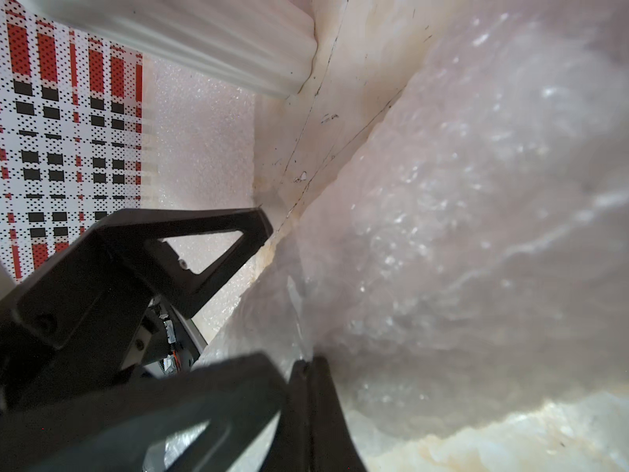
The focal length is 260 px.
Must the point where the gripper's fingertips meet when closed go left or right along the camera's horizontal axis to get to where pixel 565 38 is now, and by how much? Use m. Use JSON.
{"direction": "right", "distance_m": 0.051}

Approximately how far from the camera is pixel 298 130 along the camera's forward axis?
0.683 feet

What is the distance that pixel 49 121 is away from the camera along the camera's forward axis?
1.591 ft

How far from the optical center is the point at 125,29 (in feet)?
0.413

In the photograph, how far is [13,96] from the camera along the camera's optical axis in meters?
0.446

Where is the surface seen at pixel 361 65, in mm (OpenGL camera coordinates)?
(30, 100, -165)

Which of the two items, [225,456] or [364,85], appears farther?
[364,85]

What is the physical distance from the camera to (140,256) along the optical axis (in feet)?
0.438

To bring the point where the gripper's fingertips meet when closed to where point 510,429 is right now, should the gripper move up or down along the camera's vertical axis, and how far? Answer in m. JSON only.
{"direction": "down", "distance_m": 0.032}

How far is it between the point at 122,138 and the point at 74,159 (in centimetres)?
9.6

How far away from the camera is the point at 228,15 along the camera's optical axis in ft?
0.470

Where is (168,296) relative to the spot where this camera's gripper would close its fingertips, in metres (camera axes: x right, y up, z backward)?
(-0.081, 0.018, -0.051)

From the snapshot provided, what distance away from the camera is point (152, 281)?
0.141 meters

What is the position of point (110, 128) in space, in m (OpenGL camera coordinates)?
(-0.436, 0.214, -0.549)

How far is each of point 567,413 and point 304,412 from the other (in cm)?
11.3

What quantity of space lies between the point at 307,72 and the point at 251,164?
3.76 inches

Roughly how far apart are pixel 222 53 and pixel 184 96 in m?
0.258

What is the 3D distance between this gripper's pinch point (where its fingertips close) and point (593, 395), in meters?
0.107

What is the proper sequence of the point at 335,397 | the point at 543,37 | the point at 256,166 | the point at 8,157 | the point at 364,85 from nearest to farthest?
the point at 543,37 < the point at 335,397 < the point at 364,85 < the point at 256,166 < the point at 8,157

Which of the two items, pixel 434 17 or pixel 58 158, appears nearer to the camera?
pixel 434 17

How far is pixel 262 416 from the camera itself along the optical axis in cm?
7.3

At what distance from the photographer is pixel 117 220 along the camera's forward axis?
0.129 metres

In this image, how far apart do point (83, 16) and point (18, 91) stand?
21.72 inches

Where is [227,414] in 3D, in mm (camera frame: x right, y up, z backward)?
(-22, -42, -67)

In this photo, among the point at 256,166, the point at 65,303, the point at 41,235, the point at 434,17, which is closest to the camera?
the point at 65,303

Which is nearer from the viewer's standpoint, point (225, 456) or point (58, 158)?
point (225, 456)

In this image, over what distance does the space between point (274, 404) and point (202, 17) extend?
0.560 feet
